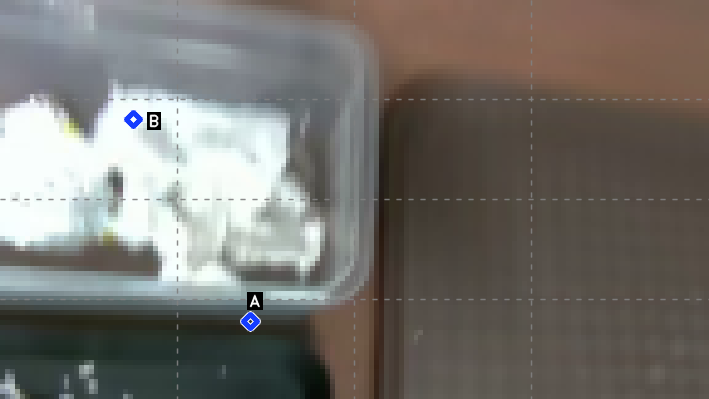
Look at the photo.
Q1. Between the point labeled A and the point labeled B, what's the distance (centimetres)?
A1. roughly 11.6 cm

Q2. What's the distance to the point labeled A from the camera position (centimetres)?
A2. The camera is 37.1 cm from the point labeled A.

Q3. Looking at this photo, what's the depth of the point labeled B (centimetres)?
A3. Roughly 34.9 cm.

